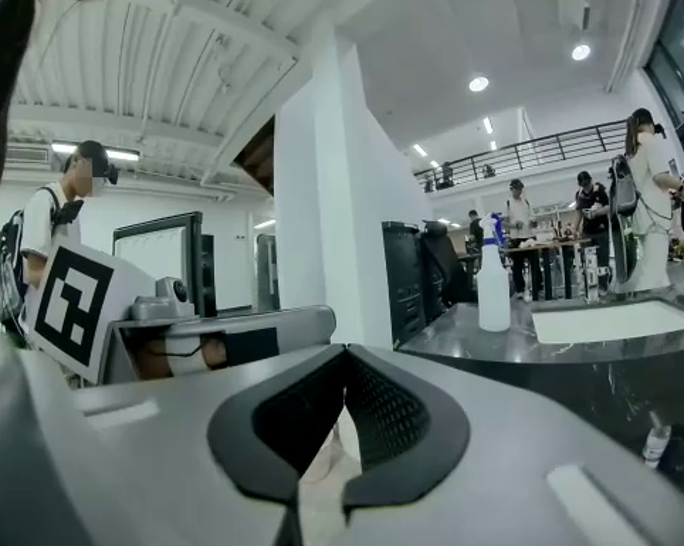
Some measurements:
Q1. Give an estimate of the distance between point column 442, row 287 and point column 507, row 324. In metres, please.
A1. 1.28

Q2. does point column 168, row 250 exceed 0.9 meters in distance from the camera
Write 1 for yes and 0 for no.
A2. 0

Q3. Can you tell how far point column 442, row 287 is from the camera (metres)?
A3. 1.64

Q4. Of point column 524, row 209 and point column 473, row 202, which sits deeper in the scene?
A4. point column 473, row 202

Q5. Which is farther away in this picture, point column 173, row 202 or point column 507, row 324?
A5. point column 173, row 202

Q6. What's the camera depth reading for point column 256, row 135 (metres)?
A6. 2.23

